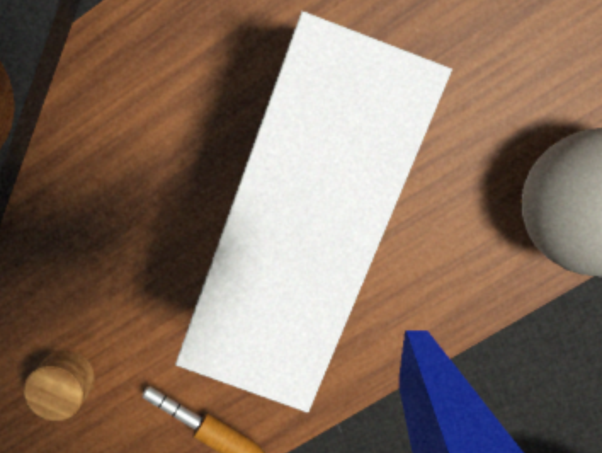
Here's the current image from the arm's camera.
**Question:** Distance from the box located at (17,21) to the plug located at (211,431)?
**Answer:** They're about 189 millimetres apart.

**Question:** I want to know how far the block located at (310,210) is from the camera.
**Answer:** The depth is 232 millimetres.

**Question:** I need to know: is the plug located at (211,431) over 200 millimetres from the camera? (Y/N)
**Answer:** Y

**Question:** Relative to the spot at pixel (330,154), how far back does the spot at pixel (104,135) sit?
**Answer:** 72 millimetres, approximately.

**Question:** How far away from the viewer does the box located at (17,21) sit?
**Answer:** Depth: 267 millimetres.

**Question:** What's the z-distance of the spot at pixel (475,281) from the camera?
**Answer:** Roughly 312 millimetres.

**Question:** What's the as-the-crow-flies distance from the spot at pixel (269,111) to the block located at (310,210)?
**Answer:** They're about 34 millimetres apart.

